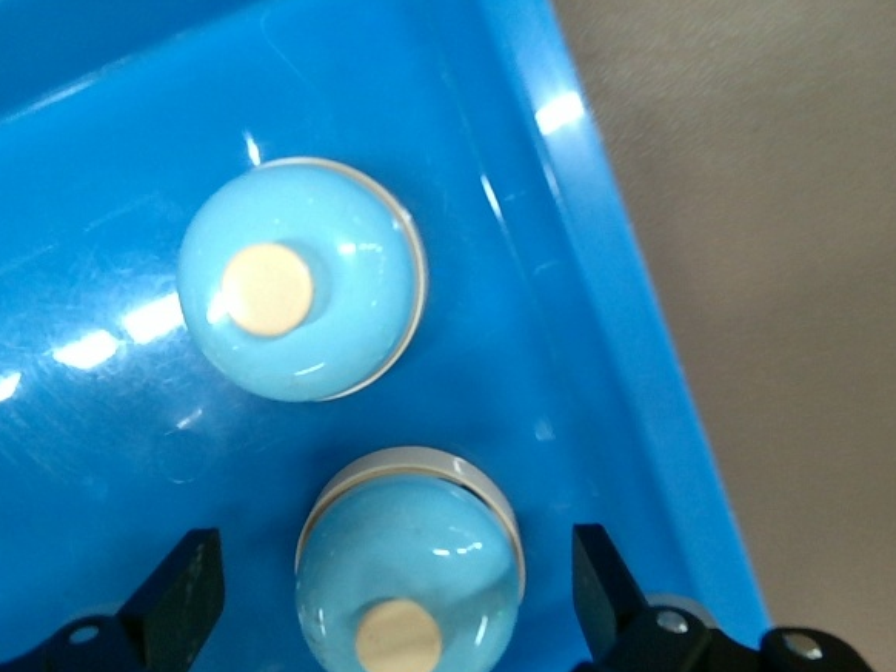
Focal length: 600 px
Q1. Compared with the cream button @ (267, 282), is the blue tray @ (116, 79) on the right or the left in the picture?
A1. left

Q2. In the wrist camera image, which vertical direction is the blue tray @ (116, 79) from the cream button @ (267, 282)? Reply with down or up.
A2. up

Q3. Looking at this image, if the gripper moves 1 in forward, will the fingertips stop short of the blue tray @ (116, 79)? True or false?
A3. false

